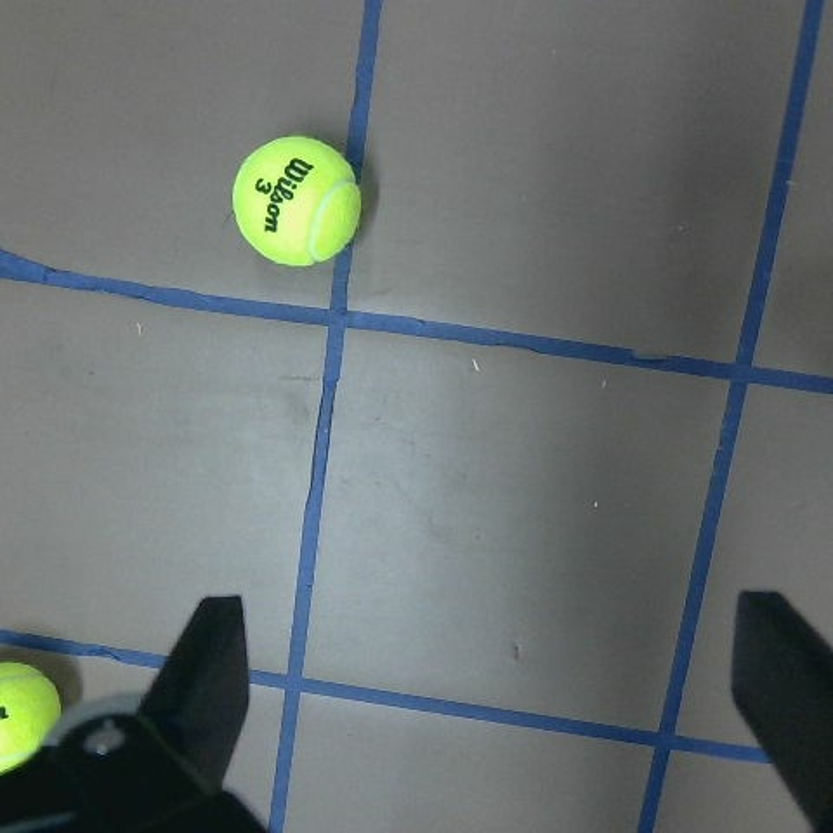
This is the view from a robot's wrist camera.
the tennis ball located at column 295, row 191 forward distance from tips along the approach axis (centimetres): 27
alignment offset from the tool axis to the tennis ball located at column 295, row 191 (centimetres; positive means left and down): [+8, -10]
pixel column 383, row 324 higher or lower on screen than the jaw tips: higher
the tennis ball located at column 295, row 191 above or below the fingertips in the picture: above
